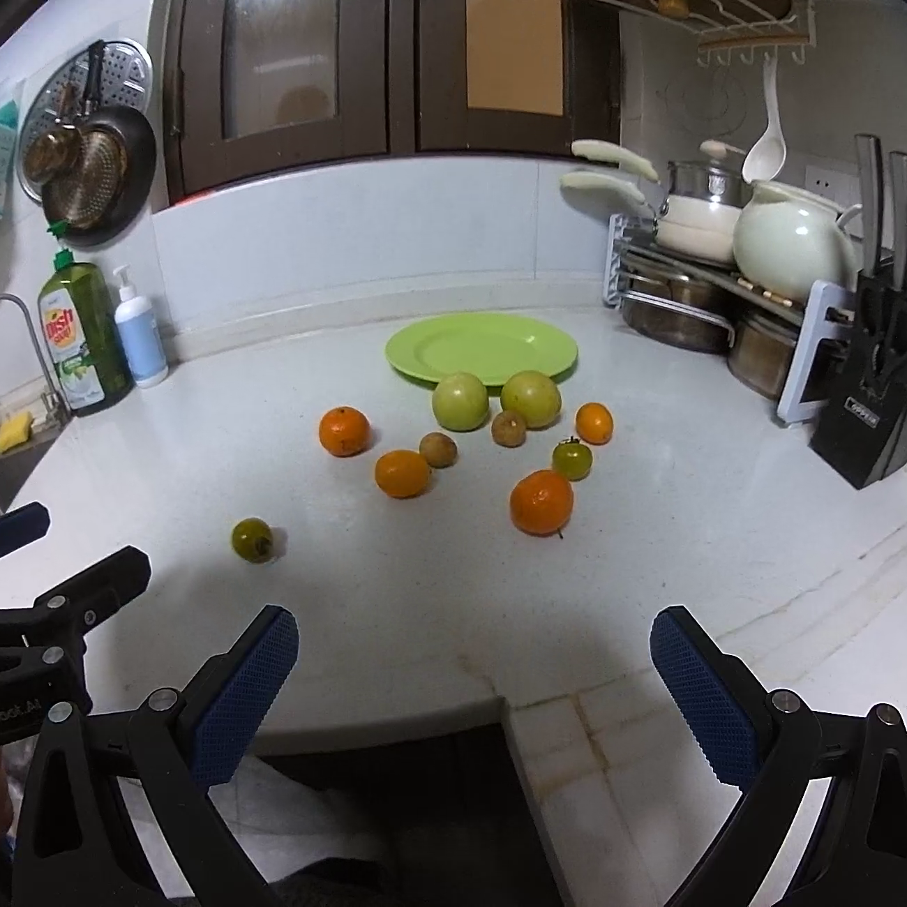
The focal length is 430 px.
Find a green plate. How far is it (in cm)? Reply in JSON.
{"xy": [489, 345], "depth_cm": 51.2}
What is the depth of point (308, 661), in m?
0.201
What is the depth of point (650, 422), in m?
0.383
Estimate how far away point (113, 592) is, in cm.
10.1
